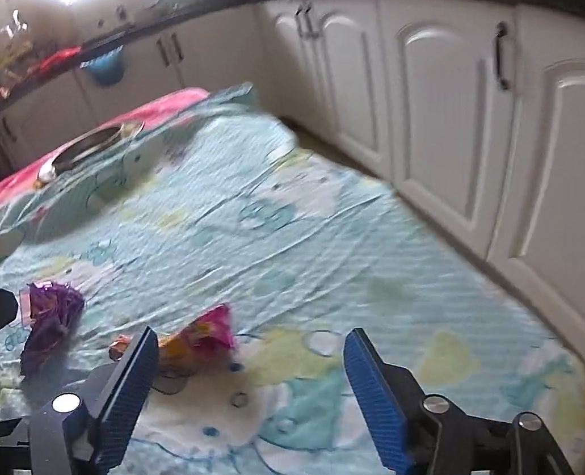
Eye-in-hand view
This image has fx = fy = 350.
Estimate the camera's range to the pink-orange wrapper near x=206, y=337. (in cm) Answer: 17.3 cm
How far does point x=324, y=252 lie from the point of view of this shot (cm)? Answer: 23.5 cm
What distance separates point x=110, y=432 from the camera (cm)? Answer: 6.4 cm
